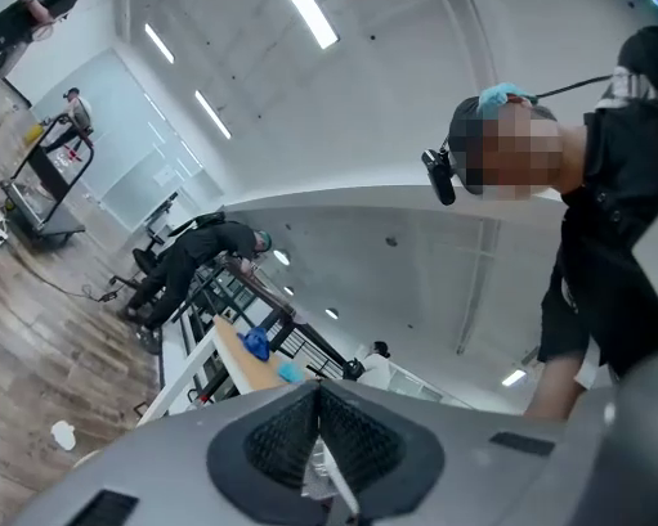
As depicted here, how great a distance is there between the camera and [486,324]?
11.048 feet

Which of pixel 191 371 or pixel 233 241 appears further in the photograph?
pixel 233 241

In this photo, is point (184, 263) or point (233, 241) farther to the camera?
point (233, 241)

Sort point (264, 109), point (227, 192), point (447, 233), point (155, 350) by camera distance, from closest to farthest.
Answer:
point (155, 350) < point (447, 233) < point (264, 109) < point (227, 192)

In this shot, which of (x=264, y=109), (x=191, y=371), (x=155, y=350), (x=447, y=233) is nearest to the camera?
(x=191, y=371)

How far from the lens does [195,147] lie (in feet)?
13.41

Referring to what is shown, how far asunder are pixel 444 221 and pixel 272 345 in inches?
116.61

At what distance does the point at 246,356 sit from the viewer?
0.53 m

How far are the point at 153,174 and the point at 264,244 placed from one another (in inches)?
171.00

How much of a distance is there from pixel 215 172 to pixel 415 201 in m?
5.62

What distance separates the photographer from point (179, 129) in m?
3.60

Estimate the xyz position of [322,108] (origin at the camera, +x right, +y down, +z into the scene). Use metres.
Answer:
(-0.067, -2.556, 2.780)

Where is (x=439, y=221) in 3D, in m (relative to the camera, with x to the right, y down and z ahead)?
(1.735, -0.670, 2.840)

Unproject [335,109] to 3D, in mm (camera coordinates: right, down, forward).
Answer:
(134, -2430, 2680)

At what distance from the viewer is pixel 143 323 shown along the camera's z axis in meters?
1.16

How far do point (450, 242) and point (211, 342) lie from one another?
11.234 feet

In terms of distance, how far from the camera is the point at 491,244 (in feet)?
7.81

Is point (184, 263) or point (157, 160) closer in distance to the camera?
point (184, 263)

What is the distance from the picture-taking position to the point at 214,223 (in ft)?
5.10

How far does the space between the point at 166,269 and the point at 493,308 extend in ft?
15.91

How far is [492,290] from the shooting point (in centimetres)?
281.5

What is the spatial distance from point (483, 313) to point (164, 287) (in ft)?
16.43

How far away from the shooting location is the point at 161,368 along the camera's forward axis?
0.96 meters
